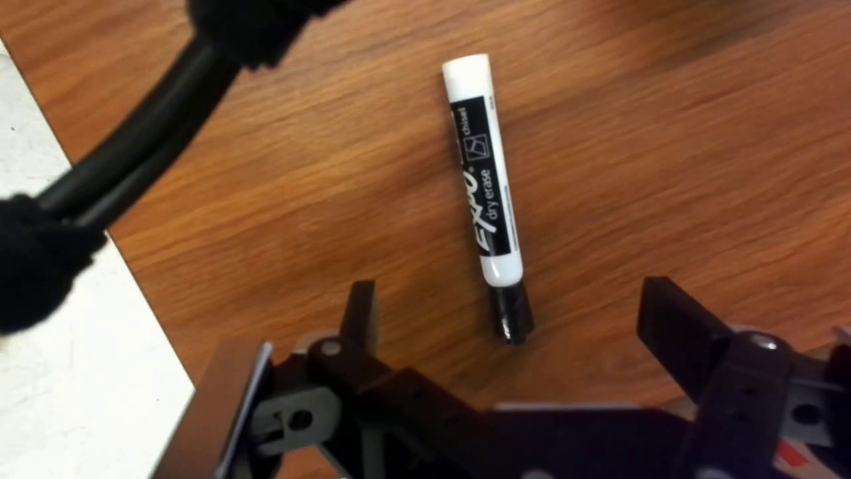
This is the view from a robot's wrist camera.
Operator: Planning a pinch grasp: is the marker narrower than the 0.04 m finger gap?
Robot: yes
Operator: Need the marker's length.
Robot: I'd say 0.119 m.
